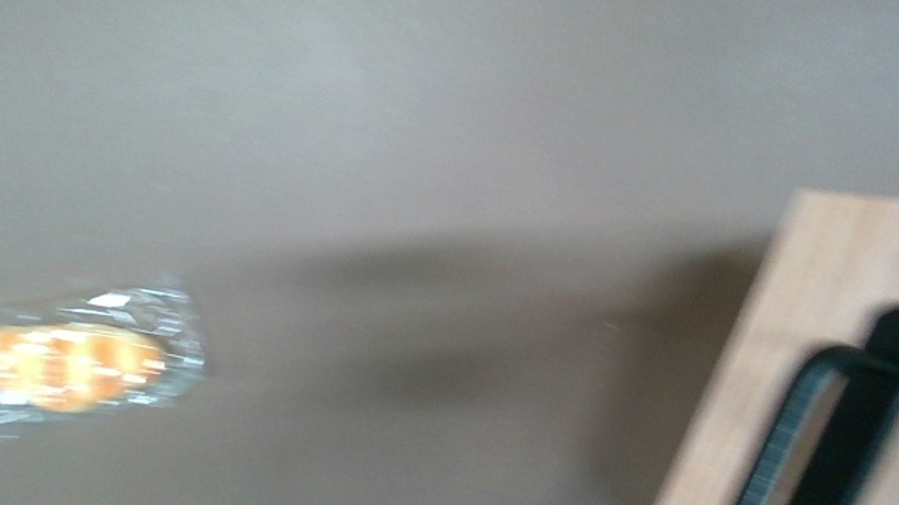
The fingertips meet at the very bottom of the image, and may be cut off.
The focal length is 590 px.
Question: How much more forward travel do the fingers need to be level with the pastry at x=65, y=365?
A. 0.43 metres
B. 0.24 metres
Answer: B

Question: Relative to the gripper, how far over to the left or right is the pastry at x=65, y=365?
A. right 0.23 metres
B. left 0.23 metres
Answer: B

